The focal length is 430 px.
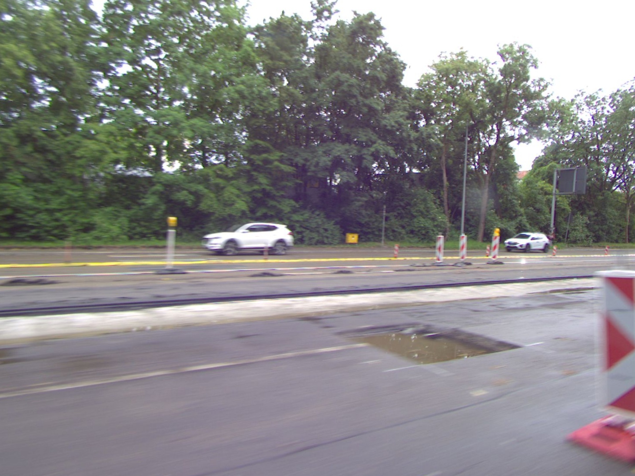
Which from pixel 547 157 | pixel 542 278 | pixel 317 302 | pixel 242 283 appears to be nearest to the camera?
pixel 317 302

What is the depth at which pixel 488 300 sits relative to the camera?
9.72m

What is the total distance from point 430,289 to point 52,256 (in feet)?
47.0

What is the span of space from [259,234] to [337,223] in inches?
479

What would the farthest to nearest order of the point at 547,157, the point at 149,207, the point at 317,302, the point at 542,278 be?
1. the point at 547,157
2. the point at 149,207
3. the point at 542,278
4. the point at 317,302

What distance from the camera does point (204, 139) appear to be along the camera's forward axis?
24763 millimetres

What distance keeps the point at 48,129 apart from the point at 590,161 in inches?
2005

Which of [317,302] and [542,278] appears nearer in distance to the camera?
[317,302]

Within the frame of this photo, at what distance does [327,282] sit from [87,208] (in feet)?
53.8

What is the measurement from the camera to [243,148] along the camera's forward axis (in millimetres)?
30121

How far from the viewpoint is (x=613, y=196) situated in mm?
54332

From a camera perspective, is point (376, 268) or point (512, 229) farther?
point (512, 229)

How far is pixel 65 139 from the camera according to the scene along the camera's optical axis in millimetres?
22500

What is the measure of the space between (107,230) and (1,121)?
802cm

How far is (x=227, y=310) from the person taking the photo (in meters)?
7.89

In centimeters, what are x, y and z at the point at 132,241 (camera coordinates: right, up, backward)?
(-948, -17, -2182)

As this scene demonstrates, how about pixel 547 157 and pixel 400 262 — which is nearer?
pixel 400 262

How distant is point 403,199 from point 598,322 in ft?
104

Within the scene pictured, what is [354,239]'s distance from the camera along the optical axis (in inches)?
1189

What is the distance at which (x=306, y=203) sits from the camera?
1130 inches

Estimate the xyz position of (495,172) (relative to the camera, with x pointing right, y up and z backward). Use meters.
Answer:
(16.77, 5.93, -40.44)

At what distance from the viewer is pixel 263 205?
88.6 feet

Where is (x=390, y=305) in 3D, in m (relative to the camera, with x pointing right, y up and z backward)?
(1.50, -1.34, -8.87)
